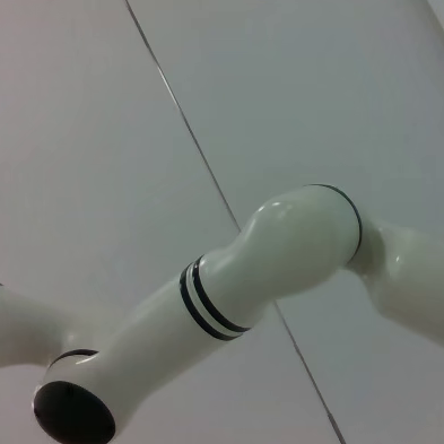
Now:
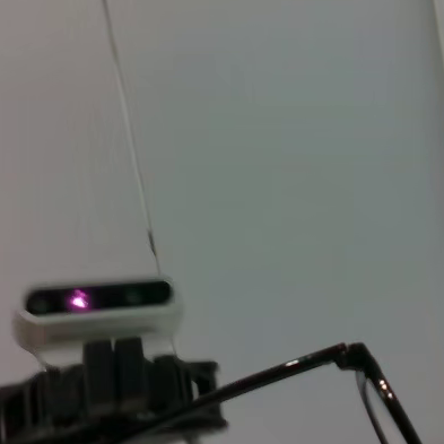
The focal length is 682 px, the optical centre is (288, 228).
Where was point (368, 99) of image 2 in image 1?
[440, 149]
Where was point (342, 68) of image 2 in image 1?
[409, 131]
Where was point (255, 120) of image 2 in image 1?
[349, 195]
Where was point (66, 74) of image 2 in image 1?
[190, 205]
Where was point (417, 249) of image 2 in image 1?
out of view
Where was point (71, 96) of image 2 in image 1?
[198, 222]
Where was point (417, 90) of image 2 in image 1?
out of view
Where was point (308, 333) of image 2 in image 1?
out of view
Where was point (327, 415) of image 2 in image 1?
out of view
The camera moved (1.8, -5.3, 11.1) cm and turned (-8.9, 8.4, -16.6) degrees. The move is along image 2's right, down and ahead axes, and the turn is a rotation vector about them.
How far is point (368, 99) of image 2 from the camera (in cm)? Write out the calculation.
Match in image 1: (440, 149)
Lens distortion: small
With the camera's turn undone = (440, 149) rotated by (8.9, -8.4, 16.6) degrees = (373, 76)
Shift in y = 76 - 99 = -23 px
Pixels from centre = 76 - 228 = -152 px
Depth = (focal length × move down - pixels from centre × move ahead) / shift = (682 × (-5.3) - (-152) × 11.1) / (-23) = (-3614.6 - (-1687.2)) / (-23) = -1927.4 / (-23) = 83.8 cm
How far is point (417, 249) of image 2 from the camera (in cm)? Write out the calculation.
Match in image 1: out of view, so can't triangulate
Depth by eye ≈ 86.3 cm
